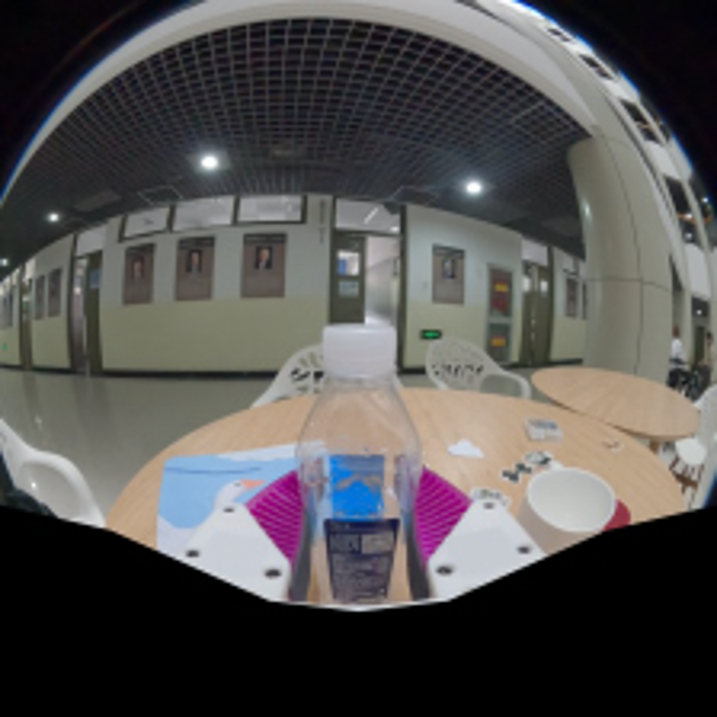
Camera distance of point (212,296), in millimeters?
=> The depth is 3413 mm.
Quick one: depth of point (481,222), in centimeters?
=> 418 cm from the camera.
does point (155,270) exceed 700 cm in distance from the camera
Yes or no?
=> no
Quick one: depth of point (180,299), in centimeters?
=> It's 329 cm away.
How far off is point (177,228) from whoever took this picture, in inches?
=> 120 in or so.
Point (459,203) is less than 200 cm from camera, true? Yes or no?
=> no
